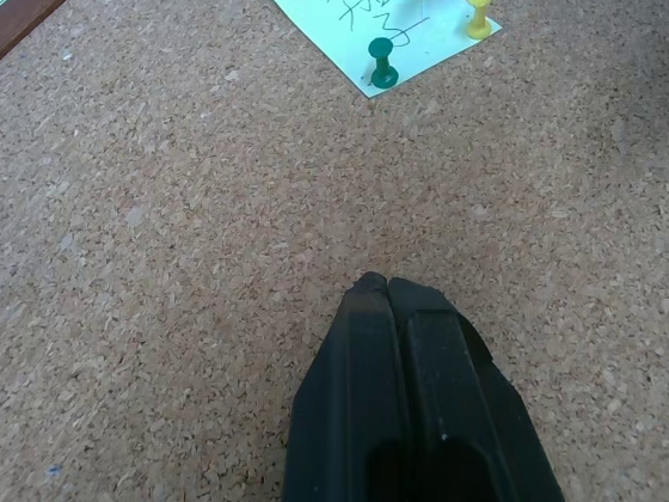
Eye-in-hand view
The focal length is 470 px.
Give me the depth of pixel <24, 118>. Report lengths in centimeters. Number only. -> 14.5
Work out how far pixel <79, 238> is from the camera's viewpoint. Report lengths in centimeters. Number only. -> 12.2
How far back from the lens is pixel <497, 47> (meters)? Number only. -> 0.142
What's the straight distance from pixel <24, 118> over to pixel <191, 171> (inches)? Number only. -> 2.4
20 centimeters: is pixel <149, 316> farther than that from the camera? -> nope
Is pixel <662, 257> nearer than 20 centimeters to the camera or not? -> yep
